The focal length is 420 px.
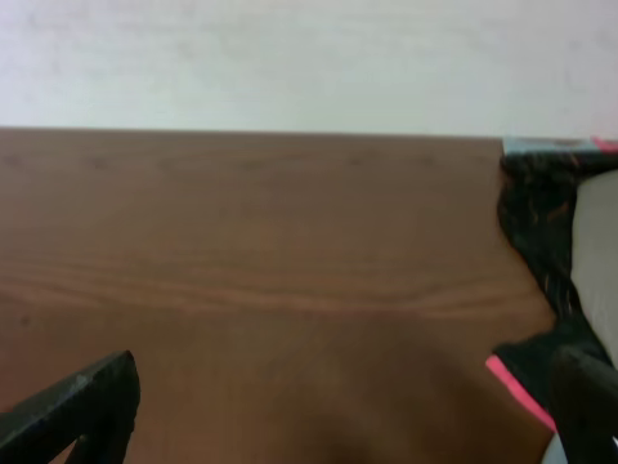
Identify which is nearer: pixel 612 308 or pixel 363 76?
pixel 612 308

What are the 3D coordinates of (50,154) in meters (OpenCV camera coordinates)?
(-0.332, -0.101, 0.561)

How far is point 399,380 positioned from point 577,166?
33.5cm

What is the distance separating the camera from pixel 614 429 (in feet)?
0.221

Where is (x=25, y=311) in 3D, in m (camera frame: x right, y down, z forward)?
(-0.216, 0.061, 0.333)

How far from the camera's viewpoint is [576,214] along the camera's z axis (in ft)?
1.284

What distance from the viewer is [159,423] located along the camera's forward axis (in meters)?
0.254

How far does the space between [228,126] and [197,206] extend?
202 millimetres

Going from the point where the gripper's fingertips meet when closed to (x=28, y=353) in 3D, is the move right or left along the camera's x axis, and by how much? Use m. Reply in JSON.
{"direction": "left", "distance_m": 0.199}

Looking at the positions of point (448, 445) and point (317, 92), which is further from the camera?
point (317, 92)

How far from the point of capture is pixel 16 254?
1.281 feet

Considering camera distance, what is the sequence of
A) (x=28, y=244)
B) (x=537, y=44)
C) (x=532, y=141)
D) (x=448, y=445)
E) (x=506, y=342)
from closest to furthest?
(x=448, y=445) → (x=506, y=342) → (x=28, y=244) → (x=537, y=44) → (x=532, y=141)

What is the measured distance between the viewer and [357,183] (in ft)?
1.564

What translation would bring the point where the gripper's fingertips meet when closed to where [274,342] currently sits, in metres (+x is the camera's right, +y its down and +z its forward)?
(-0.030, 0.043, 0.204)

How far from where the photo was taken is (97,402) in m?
0.084

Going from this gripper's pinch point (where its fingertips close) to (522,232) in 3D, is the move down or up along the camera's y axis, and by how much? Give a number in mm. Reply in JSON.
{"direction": "up", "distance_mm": 34}

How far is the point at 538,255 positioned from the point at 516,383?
14.0cm

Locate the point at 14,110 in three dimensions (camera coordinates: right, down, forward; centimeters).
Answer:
(-42.2, -17.6, 62.8)

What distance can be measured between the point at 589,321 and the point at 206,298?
0.941 feet

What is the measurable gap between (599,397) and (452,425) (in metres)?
0.193

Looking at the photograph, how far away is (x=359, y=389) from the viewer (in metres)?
0.265

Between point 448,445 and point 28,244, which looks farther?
point 28,244

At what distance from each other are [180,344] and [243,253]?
105 mm

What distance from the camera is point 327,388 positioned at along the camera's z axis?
0.873ft

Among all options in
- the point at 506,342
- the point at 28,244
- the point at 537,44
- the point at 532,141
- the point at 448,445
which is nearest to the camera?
the point at 448,445

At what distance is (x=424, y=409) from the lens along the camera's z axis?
0.251 meters

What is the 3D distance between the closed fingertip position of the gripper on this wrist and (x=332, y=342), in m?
0.206
